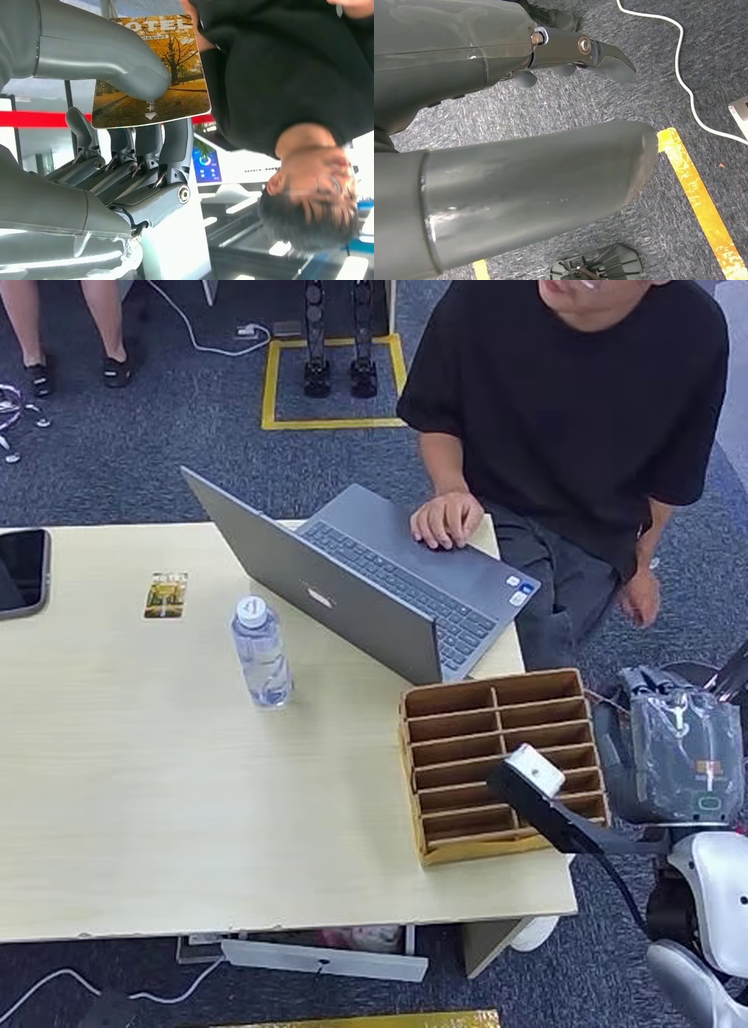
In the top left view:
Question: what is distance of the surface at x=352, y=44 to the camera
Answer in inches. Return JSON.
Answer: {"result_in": 22.4}

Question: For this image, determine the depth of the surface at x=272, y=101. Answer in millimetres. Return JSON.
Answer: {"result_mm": 622}

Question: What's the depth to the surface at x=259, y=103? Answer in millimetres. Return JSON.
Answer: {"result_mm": 637}

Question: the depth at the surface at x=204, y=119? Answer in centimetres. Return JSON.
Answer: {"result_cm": 123.9}

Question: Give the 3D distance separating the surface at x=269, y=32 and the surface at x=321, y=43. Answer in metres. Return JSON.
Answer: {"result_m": 0.113}

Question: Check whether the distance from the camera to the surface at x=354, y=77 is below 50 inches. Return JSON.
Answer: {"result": true}

